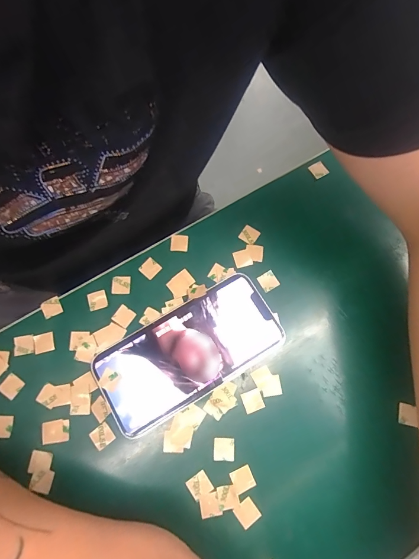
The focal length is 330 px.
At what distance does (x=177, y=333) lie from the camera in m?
0.268

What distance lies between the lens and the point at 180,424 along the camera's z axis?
0.835 ft

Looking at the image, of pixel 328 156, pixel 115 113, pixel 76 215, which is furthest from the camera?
pixel 328 156

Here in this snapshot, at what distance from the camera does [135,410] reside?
25.0 centimetres

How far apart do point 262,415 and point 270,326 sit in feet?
0.226

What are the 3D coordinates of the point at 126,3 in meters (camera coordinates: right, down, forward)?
(-0.038, -0.128, 0.155)

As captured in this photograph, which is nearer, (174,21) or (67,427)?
(174,21)

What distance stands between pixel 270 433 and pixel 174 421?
75mm

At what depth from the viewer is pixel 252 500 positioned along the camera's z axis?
0.241 metres

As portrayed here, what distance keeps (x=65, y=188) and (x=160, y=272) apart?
0.100m

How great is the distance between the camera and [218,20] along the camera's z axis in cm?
16.8

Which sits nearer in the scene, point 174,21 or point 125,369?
point 174,21

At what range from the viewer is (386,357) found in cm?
27.8

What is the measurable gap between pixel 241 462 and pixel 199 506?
0.042 metres

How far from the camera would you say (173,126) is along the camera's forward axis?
0.747ft

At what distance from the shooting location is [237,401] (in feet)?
0.852

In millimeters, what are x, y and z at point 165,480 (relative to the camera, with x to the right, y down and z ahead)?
(-32, 147, 245)

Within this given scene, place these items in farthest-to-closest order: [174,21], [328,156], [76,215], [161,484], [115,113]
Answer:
[328,156], [76,215], [161,484], [115,113], [174,21]

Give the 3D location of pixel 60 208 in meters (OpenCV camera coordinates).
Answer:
(-0.120, -0.057, 0.268)

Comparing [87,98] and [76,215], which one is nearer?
[87,98]

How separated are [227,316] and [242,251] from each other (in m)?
0.063

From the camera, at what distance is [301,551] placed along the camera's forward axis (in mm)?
234
